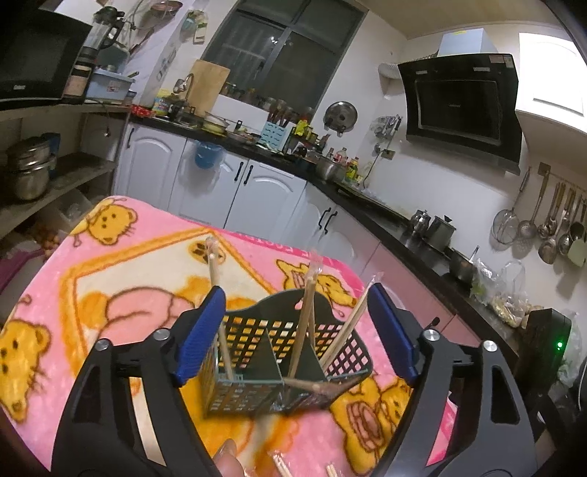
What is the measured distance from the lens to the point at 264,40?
58.65 inches

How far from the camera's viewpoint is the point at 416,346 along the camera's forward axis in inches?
2.52

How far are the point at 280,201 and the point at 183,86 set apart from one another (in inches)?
41.19

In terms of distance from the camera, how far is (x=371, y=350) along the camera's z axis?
406mm

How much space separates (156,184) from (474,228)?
1.824 m

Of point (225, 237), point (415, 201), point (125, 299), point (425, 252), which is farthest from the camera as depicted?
point (415, 201)

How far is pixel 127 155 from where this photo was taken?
106.2cm

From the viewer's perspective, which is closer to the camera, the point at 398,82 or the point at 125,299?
the point at 125,299

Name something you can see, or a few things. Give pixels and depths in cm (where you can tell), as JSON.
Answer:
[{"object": "black perforated utensil holder", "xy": [250, 389], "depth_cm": 16.4}, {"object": "pink bear blanket", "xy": [128, 257], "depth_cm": 34.3}, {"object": "dark cluttered counter", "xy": [404, 228]}]

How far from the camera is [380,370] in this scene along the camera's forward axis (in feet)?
1.170

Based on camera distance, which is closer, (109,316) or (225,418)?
(225,418)

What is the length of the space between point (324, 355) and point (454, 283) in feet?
1.519

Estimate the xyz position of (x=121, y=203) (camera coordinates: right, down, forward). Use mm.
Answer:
(-438, -77, 450)

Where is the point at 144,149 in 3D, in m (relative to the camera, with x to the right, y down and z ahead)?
(-0.903, -0.511, 1.086)

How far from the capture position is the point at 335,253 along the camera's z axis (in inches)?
39.19

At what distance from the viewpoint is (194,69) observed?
4.328ft

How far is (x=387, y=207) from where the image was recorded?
3.766 feet

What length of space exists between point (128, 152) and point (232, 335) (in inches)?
55.25
